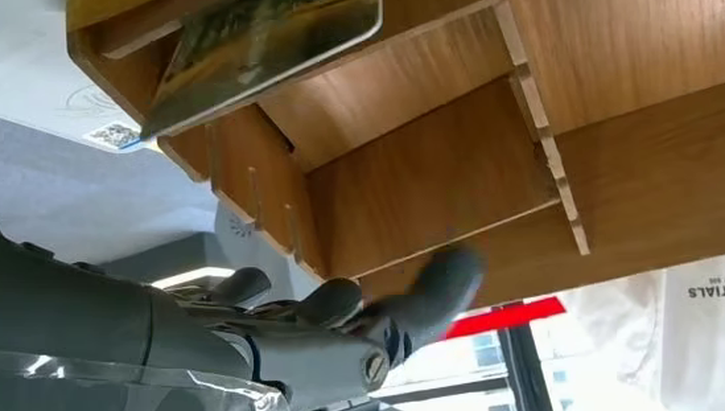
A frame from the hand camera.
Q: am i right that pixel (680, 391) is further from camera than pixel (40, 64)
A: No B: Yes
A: B: Yes
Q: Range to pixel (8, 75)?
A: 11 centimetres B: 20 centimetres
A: B: 20 centimetres
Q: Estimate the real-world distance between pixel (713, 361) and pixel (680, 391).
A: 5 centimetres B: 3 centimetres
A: A: 5 centimetres
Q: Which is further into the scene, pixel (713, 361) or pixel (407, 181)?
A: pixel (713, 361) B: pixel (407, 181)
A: A: pixel (713, 361)
